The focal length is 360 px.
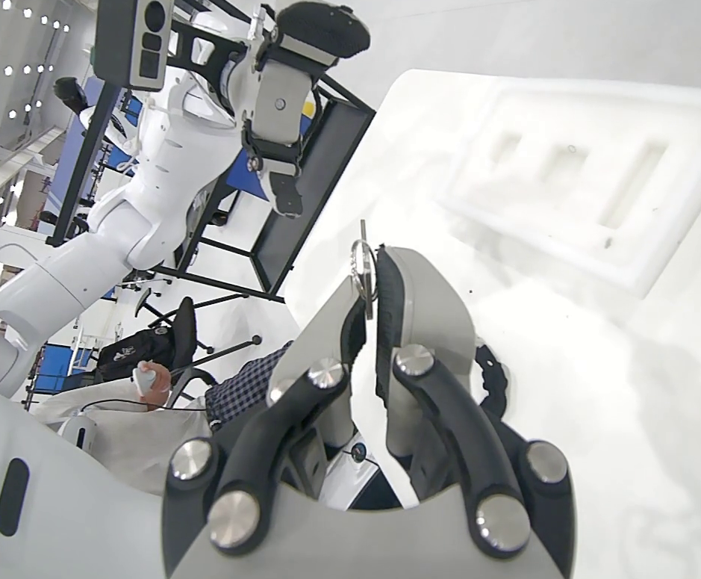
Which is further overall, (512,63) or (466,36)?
(466,36)

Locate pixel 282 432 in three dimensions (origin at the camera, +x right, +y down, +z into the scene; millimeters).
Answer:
(-14, 28, 74)

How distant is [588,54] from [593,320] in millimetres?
1218

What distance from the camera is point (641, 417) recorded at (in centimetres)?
30.9

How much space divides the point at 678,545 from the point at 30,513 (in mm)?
537

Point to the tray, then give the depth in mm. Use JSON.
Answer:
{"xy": [590, 117], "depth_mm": 379}

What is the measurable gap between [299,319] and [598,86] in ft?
2.207

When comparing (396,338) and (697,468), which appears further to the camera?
(697,468)

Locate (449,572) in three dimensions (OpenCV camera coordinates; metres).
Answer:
(0.015, 0.044, 0.055)

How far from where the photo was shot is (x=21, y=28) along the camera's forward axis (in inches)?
187.87

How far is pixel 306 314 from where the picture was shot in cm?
80.1

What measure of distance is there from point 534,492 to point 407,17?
8.293 feet

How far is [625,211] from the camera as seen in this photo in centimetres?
33.1

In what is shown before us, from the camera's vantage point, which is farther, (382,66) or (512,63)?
(382,66)

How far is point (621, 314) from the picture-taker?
34.2 cm

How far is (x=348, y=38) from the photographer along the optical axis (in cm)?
22.0

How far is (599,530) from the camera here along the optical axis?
314 mm

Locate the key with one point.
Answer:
[365, 267]

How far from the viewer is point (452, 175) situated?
0.527 metres
